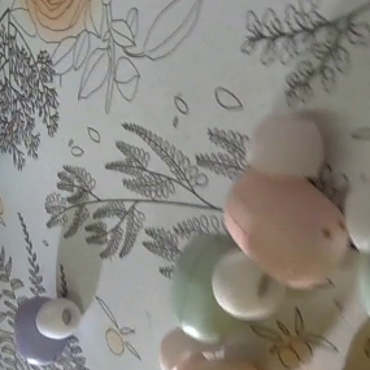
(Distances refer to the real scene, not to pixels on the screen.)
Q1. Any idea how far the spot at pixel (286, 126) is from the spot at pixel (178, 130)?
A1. Best guess: 3.0 cm.

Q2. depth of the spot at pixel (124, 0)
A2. It's roughly 11.5 cm from the lens.

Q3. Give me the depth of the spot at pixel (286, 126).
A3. That's 8.5 cm.

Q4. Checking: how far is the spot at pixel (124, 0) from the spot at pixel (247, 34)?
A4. Around 3.7 cm, point to point.

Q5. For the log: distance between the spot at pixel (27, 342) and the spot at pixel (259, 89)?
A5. They're about 10.8 cm apart.

